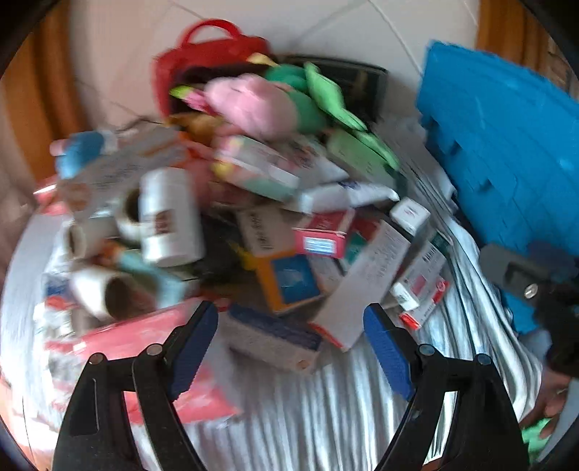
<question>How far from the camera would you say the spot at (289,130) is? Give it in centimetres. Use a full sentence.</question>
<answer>In this image, the depth of the spot at (289,130) is roughly 25.2 cm.</answer>
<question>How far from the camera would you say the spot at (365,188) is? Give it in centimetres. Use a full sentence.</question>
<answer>In this image, the depth of the spot at (365,188) is roughly 21.6 cm.</answer>
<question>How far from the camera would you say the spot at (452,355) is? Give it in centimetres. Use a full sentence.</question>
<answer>In this image, the depth of the spot at (452,355) is roughly 16.7 cm.</answer>
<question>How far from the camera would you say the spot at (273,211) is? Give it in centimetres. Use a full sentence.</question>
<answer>In this image, the depth of the spot at (273,211) is roughly 25.4 cm.</answer>
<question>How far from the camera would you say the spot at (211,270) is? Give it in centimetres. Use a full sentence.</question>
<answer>In this image, the depth of the spot at (211,270) is roughly 17.9 cm.</answer>
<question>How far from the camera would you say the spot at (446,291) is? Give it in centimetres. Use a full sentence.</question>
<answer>In this image, the depth of the spot at (446,291) is roughly 21.5 cm.</answer>
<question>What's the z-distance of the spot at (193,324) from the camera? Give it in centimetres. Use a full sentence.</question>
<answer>The distance between the lens and the spot at (193,324) is 8.5 cm.</answer>
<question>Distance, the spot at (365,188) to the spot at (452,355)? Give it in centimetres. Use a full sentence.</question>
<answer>Measured point to point, the spot at (365,188) and the spot at (452,355) are 20.9 cm apart.</answer>
